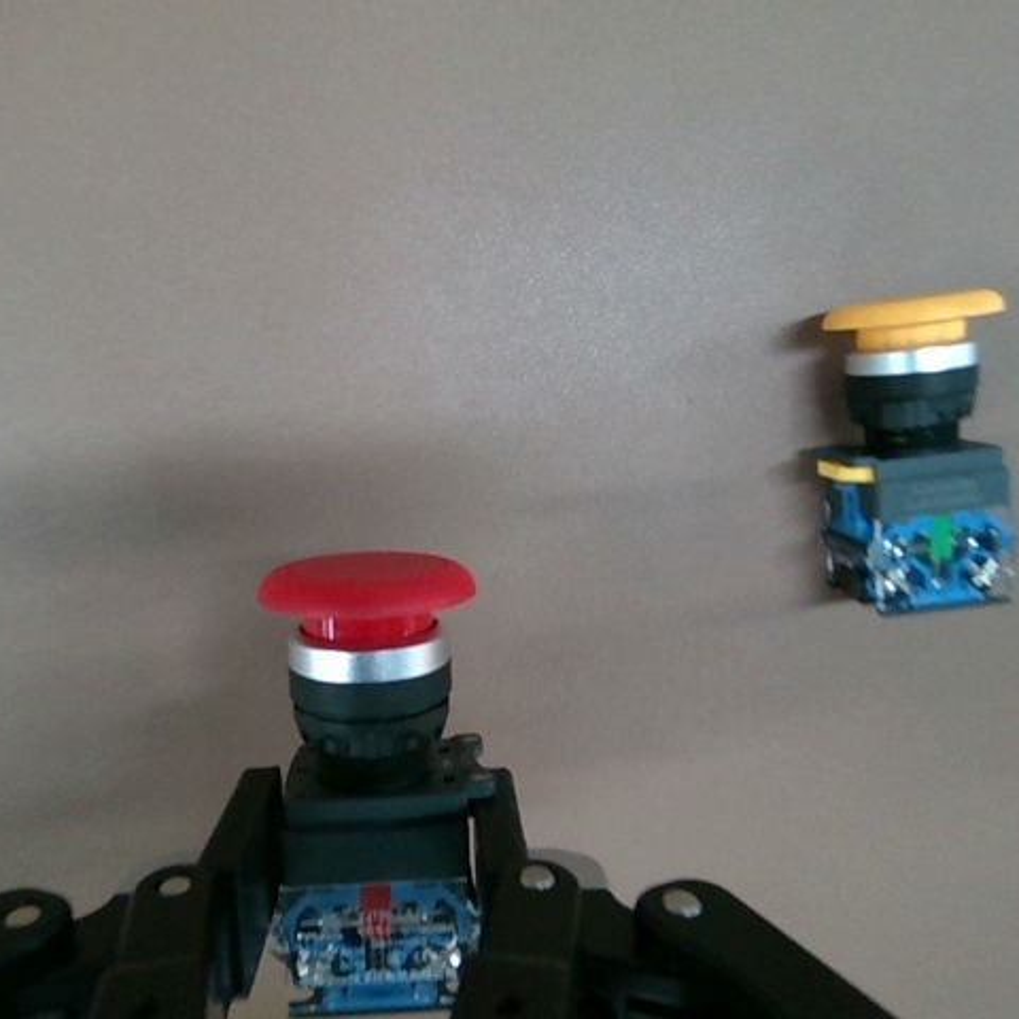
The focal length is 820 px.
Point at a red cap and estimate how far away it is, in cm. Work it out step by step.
Pixel: (355, 599)
Edge pixels: (260, 600), (468, 600)
Apparent size = 468 - 260 = 208 px
Actual size: about 3.7 cm
Distance = focal length * actual size / apparent size = 820 * 3.7 / 208 = 14.6 cm
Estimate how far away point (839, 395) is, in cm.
22.0
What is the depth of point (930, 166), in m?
0.213
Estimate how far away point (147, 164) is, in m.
0.211
